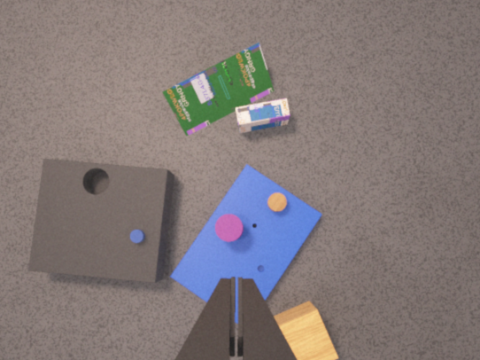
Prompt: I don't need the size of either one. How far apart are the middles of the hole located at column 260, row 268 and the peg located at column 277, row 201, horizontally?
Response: About 7.7 centimeters

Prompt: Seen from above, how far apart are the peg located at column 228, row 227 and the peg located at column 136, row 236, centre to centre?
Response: About 10.0 centimeters

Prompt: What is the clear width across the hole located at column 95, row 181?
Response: About 3.0 centimeters

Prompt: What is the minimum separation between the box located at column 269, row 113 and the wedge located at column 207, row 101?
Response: About 0.8 centimeters

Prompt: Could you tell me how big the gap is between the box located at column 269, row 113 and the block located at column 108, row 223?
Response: About 9.4 centimeters

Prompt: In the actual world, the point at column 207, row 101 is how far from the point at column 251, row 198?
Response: About 12.4 centimeters

